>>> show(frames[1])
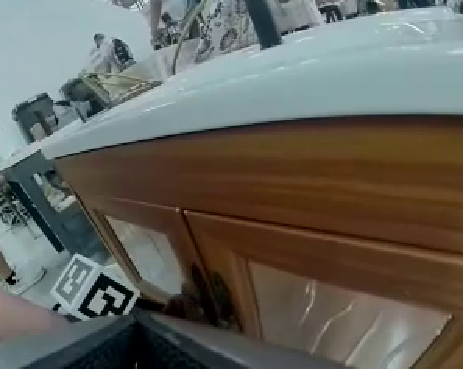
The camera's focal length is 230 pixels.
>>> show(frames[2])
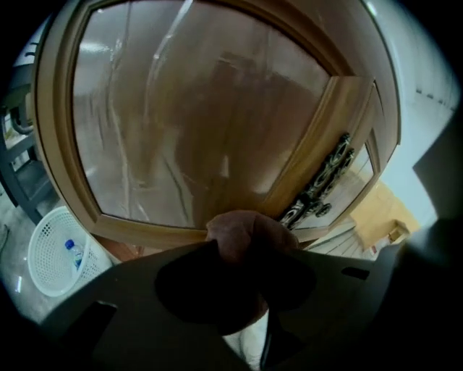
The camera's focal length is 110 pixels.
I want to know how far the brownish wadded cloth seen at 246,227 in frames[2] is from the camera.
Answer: 2.9 in
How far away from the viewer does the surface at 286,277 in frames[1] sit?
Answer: 7.9 in
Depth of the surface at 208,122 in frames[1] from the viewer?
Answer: 5.7 in
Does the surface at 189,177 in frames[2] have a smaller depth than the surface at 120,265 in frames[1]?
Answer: yes
